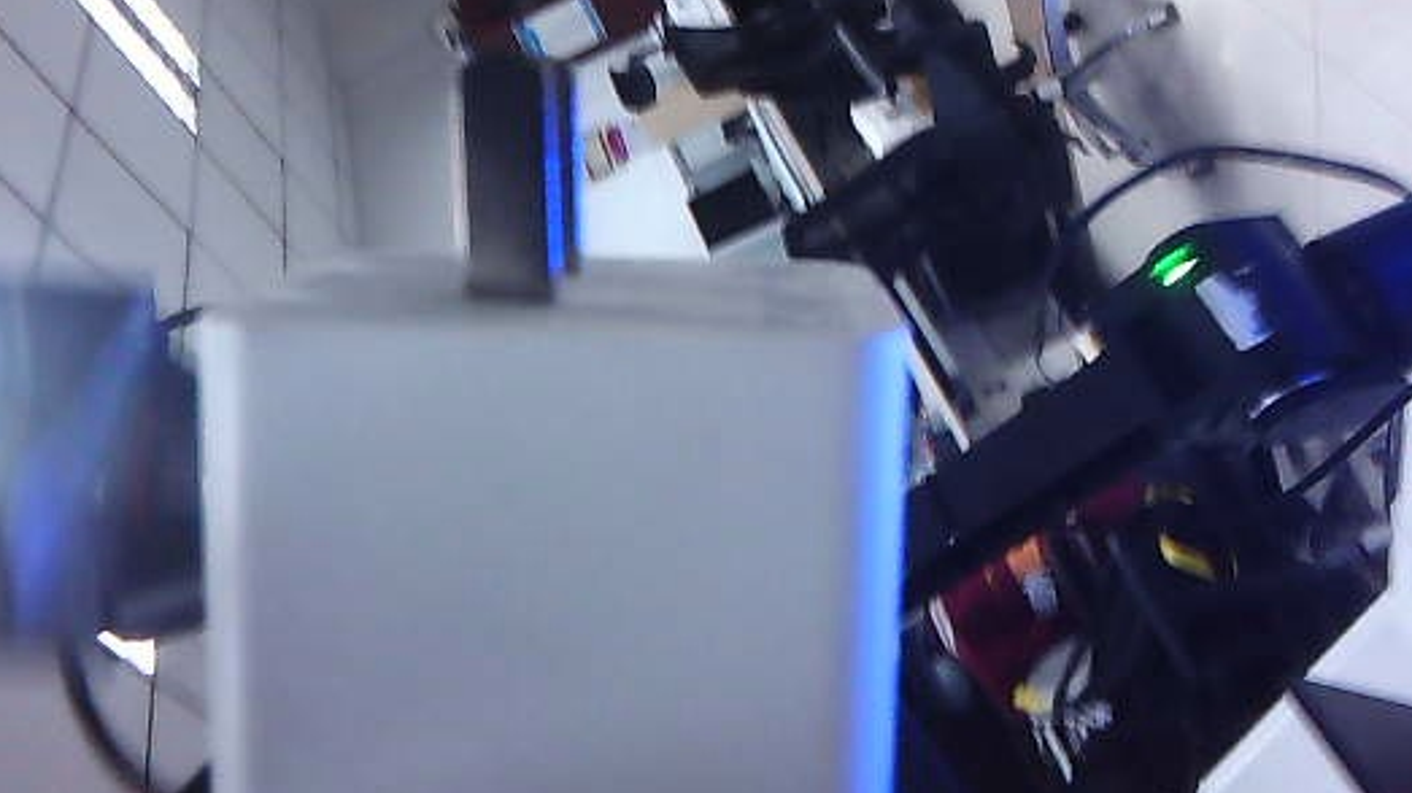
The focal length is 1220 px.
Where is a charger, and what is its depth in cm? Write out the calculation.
Pixel: (530, 573)
Edges: (206, 575), (903, 575)
Span in pixels = 903 - 206 = 697 px
Physical span ≈ 4.6 cm
Depth = focal length · physical span / span in pixels = 1220 · 4.6 / 697 = 8.1 cm
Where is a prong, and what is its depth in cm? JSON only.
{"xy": [519, 176], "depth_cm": 8.4}
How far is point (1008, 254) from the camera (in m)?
3.16
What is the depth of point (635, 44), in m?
5.57
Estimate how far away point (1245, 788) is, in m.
0.79
